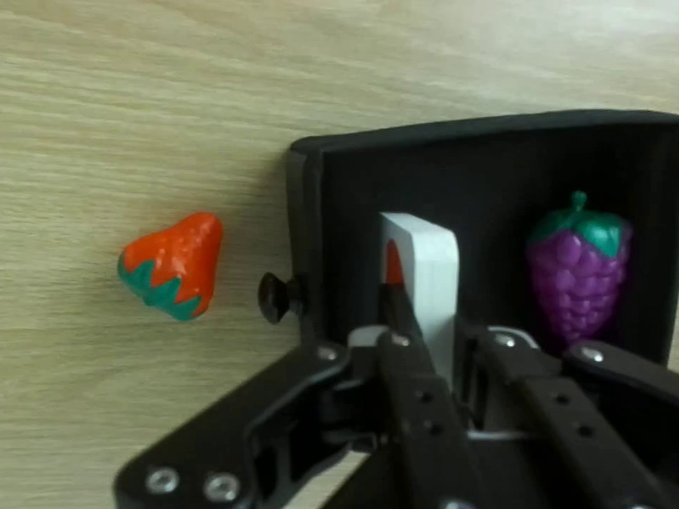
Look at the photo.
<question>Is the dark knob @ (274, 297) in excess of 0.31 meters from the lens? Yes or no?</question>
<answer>no</answer>
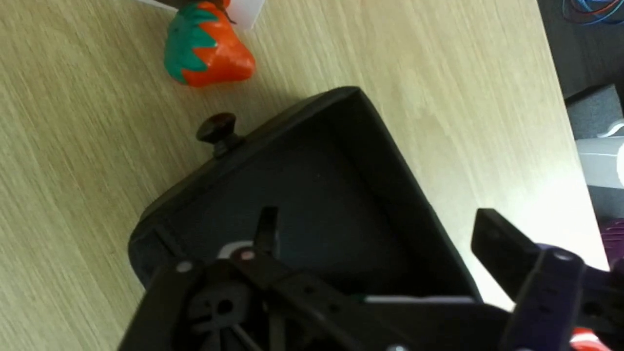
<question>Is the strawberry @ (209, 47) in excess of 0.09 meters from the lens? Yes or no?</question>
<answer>yes</answer>
